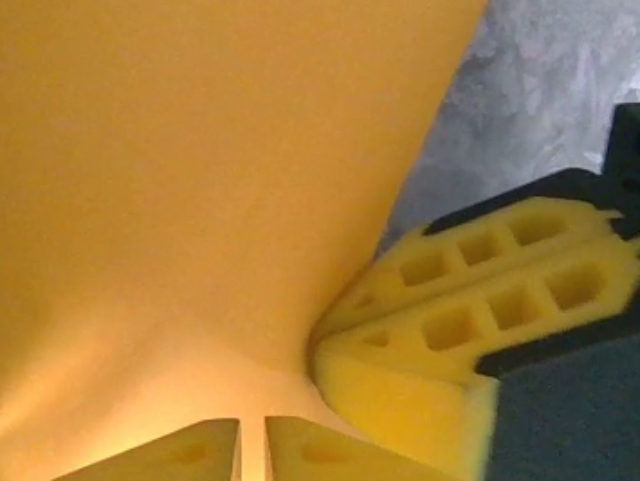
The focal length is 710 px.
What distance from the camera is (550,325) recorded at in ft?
0.413

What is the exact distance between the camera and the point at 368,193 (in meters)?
0.158

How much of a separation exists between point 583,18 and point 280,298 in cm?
17.5

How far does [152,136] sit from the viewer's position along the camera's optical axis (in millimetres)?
102

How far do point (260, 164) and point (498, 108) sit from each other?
10.6cm

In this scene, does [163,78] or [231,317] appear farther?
[231,317]

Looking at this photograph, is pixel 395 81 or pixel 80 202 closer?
pixel 80 202

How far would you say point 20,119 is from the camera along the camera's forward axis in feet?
0.274

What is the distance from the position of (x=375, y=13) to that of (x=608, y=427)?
0.089m

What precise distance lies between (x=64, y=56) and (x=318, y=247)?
0.235 feet

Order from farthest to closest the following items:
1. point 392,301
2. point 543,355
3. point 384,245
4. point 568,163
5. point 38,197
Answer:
1. point 568,163
2. point 384,245
3. point 392,301
4. point 543,355
5. point 38,197

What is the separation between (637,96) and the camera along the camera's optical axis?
12.87 inches

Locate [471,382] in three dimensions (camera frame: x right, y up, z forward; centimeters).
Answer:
(2.5, -2.3, 12.2)

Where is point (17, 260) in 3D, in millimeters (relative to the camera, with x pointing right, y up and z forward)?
(-39, -3, 89)

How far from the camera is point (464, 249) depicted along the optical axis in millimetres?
152

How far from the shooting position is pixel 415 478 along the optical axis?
0.075 meters

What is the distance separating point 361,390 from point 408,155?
59 mm

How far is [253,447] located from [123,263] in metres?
0.055

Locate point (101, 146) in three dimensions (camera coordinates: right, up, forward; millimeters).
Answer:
(-30, 13, 95)

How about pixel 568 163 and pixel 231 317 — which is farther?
pixel 568 163

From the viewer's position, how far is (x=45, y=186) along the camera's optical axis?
0.293 ft

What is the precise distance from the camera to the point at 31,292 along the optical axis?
0.091 meters

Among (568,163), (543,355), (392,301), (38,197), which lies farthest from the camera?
(568,163)
